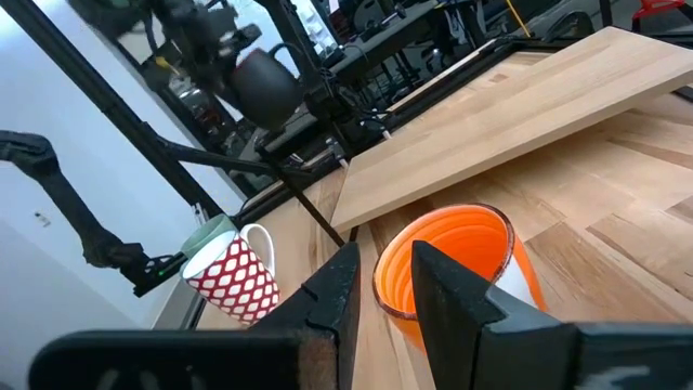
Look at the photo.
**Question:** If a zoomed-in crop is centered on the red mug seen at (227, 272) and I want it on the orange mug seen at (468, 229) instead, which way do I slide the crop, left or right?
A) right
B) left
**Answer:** A

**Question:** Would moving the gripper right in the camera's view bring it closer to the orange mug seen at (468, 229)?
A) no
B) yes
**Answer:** B

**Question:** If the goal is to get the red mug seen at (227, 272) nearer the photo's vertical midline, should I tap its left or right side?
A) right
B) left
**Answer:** B

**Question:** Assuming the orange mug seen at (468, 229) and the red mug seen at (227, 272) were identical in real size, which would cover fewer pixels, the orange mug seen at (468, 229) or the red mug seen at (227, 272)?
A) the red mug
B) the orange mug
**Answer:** A

